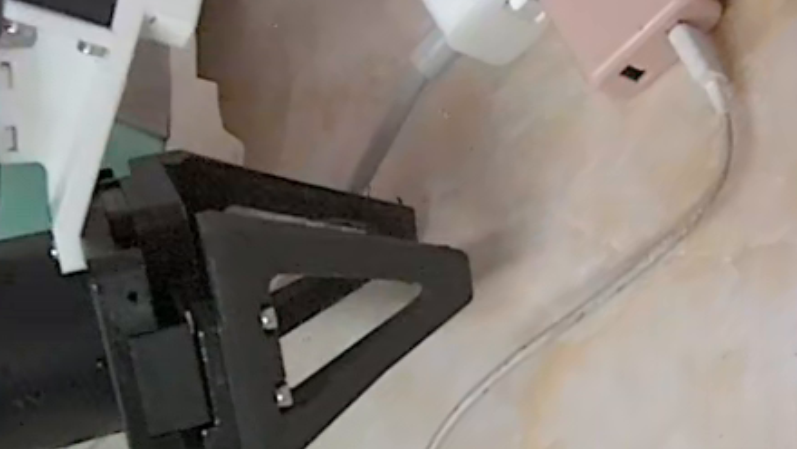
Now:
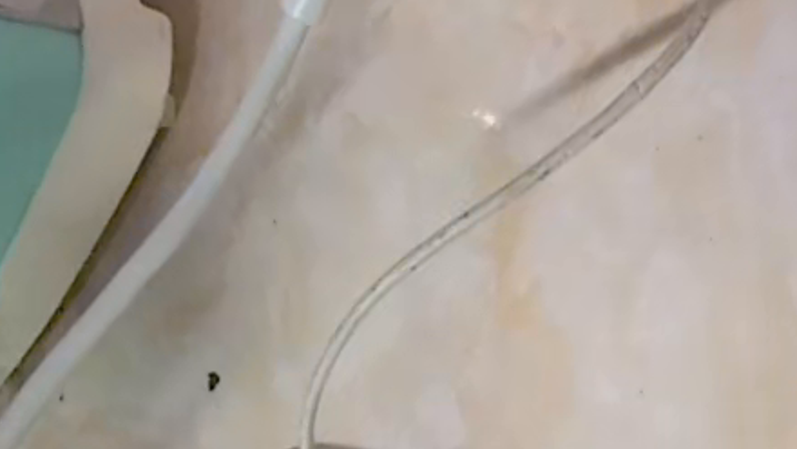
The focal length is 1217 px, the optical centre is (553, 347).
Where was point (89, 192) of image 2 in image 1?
hidden
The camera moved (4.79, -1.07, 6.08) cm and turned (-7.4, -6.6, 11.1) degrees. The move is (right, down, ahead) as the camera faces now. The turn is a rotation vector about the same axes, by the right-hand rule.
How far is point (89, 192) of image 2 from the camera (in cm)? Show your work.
In image 1: hidden, so can't triangulate
Depth by eye ≈ 44.6 cm
